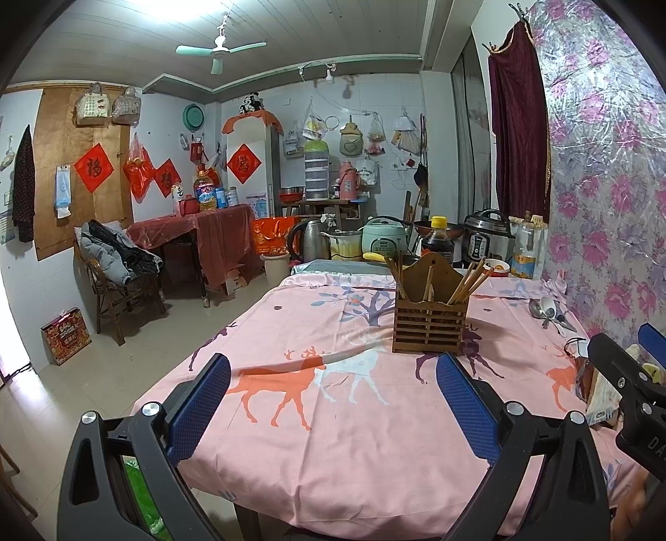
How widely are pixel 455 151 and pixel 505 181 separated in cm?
131.9

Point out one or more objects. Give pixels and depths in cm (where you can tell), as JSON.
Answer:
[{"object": "jacket", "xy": [113, 266]}, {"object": "slatted wooden utensil holder", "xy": [429, 323], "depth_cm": 47.2}]

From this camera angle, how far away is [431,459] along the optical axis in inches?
10.35

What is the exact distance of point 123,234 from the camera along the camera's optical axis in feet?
4.847

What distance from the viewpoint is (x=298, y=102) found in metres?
2.363

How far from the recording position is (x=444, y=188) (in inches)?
87.59

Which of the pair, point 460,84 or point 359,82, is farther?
point 359,82

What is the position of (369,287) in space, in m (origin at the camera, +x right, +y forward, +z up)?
(0.112, 0.826, -0.015)

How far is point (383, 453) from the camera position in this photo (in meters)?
0.284

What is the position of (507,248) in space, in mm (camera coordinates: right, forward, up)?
(811, 994, 164)

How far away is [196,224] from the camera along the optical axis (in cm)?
154.6

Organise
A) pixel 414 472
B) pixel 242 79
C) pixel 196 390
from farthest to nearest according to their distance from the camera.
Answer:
pixel 242 79
pixel 414 472
pixel 196 390

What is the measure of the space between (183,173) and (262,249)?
4.771ft

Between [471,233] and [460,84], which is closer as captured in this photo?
[471,233]

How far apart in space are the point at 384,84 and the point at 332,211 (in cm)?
156.3

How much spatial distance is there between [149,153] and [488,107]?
294.7 centimetres

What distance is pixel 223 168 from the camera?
2.726 meters

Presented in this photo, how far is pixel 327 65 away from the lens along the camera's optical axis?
176.6cm
